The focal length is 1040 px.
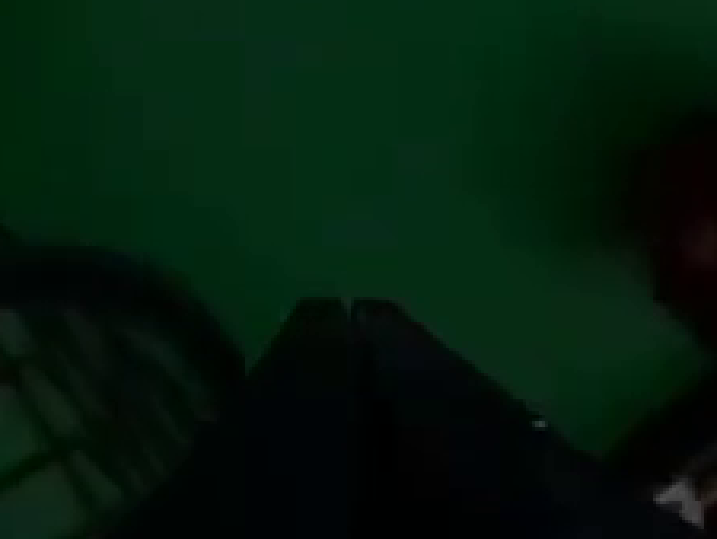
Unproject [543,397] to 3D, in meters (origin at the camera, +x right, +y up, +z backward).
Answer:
(0.051, -0.035, -0.305)

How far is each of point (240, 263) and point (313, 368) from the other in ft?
0.52

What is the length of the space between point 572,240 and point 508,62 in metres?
0.06

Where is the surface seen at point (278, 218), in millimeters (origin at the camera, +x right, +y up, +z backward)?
(-19, 12, -242)

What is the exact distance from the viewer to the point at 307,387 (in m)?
0.08

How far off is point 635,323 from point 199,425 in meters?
0.13

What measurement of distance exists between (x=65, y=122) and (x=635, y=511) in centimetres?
16.8

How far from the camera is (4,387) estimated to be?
0.751 ft

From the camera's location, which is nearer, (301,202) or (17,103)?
(17,103)

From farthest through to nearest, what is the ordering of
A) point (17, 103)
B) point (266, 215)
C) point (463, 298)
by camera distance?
1. point (463, 298)
2. point (266, 215)
3. point (17, 103)

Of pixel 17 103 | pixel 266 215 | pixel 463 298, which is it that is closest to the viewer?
pixel 17 103

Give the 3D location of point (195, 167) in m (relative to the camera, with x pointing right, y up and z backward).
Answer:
(-0.036, 0.023, -0.227)

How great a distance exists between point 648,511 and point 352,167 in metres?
0.18

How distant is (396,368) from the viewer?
88 mm

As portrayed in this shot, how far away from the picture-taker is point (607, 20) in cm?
26.2

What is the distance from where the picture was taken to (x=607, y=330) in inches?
12.04

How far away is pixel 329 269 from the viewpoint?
0.26 m

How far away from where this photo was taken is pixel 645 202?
0.933ft

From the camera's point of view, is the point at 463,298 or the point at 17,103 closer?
the point at 17,103

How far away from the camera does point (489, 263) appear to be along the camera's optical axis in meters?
0.28

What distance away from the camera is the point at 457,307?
277 mm

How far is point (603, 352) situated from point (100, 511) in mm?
147
